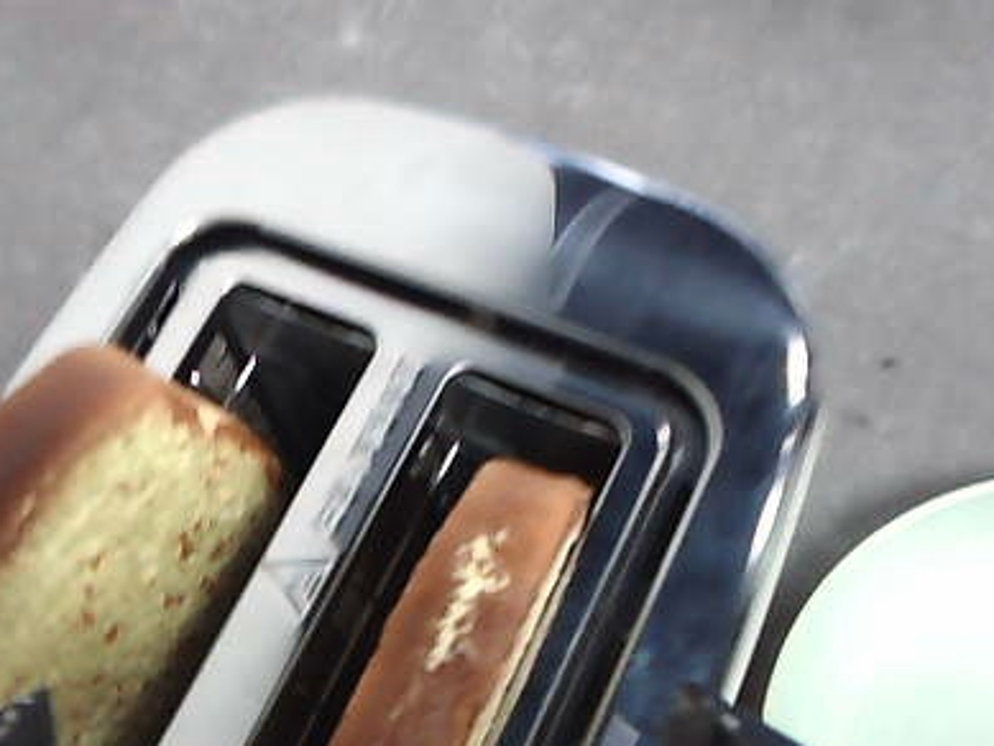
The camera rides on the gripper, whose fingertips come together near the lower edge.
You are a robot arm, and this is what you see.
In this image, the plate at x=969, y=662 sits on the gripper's right.
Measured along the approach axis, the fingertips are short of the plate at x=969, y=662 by 201 millimetres.
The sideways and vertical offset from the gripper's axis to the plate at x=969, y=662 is 186 millimetres to the right and 102 millimetres down.
